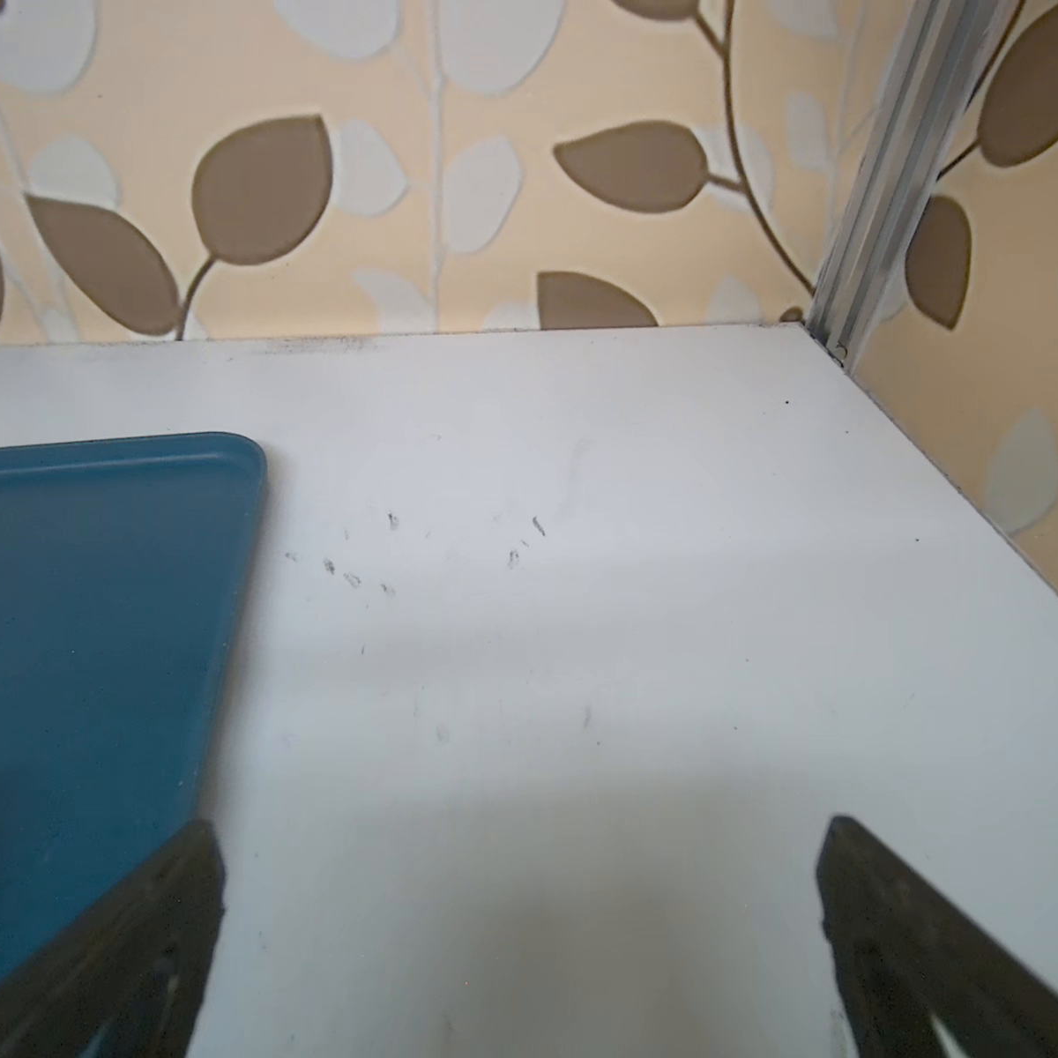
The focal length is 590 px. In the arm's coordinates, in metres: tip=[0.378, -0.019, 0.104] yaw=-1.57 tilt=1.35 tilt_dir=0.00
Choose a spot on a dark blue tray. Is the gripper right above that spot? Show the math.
Dark blue tray: at (7, 699)
Going straight down, the gripper lands at: (511, 1026)
Offset right in the image ≈ -0.184 m
Offset up in the image ≈ 0.085 m
Image right, in the arm's axes = (cos(yaw), sin(yaw)) = (cos(-1.57), sin(-1.57)) = (0.001, -1.000)
Image up, in the arm's axes = (-sin(yaw), cos(yaw)) = (1.000, 0.001)
Move = offset right × image right + offset up × image up = -0.184 × (0.001, -1.000) + 0.085 × (1.000, 0.001) = (0.085, 0.184) m
New position = tip + move = (0.378, -0.019) + (0.085, 0.184) = (0.463, 0.165) m
Distance to move = √(0.085² + 0.184²) = 0.203 m
Lined up (within 0.02 m)? 0.203 ≥ 0.02, so no
